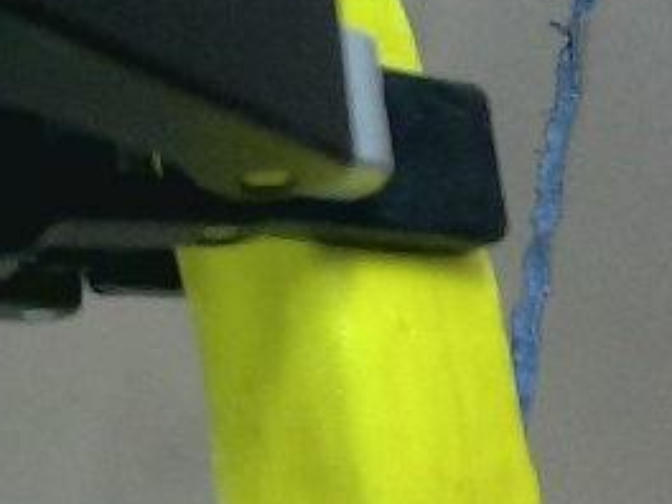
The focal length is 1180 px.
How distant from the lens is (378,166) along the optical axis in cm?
12.0

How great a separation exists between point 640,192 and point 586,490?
0.084 metres

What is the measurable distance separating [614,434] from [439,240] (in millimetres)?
218

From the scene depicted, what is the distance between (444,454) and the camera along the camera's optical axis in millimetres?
132

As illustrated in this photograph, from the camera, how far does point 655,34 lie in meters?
0.340

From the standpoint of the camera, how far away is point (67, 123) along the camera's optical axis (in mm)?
95

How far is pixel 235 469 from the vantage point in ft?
0.460

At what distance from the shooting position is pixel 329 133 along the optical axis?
11.2 centimetres

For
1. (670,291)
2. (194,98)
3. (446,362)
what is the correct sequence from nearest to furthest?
(194,98) → (446,362) → (670,291)

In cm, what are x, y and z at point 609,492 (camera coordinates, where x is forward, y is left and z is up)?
(33.7, -7.4, -6.5)

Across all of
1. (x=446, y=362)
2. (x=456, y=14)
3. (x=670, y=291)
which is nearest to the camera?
(x=446, y=362)

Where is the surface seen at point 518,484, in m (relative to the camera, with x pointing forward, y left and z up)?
(0.140, -0.020, -0.026)

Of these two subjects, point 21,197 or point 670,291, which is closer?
point 21,197

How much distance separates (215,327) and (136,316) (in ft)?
0.809

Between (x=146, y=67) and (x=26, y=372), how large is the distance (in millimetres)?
321

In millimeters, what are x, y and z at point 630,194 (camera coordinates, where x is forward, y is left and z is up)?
(340, -83, 17)

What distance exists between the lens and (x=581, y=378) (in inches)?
13.41

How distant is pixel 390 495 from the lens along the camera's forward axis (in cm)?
12.8

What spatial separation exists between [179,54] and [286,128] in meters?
0.016

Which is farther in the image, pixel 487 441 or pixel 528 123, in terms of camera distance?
pixel 528 123

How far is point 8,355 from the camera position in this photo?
1.297 ft

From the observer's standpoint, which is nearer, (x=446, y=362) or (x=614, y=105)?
(x=446, y=362)

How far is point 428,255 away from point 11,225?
49 mm
